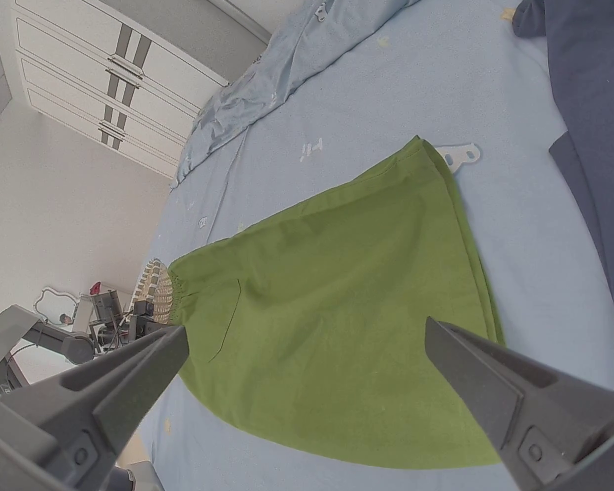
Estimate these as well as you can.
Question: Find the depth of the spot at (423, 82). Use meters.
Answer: approximately 0.251 m

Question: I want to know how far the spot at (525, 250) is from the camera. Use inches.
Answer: approximately 5.8 in

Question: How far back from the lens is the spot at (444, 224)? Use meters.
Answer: approximately 0.194 m

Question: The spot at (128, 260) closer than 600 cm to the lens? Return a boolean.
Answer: true

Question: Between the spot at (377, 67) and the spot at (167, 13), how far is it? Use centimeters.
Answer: approximately 134.6 cm

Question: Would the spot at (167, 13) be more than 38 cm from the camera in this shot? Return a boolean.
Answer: true

